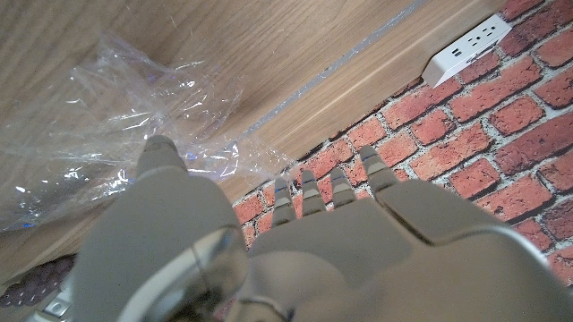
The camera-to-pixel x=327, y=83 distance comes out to 32.7 cm.
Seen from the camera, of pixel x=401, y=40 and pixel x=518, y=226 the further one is pixel x=518, y=226.
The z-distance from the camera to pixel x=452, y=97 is 49.1 cm.
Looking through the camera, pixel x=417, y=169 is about 48.6 cm away.
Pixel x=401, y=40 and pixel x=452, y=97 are 27.5 cm apart.
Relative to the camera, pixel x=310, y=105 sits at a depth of 35.7 cm.
